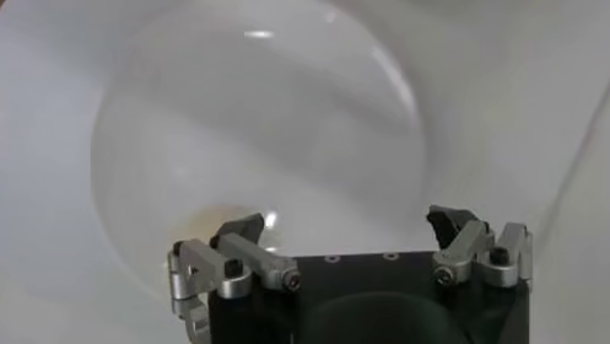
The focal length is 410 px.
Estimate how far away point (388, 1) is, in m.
0.441
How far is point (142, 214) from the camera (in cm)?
37.7
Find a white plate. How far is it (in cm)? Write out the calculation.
Location: (258, 116)
Endpoints: (93, 164), (414, 99)
Size in pixels = √((414 − 93)² + (164 − 99)²) = 328 px
Actual size ≈ 31.7 cm
Distance from the camera = focal length × actual size ÷ size in pixels = 410 × 31.7 ÷ 328 = 39.6 cm
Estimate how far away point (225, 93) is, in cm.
39.6
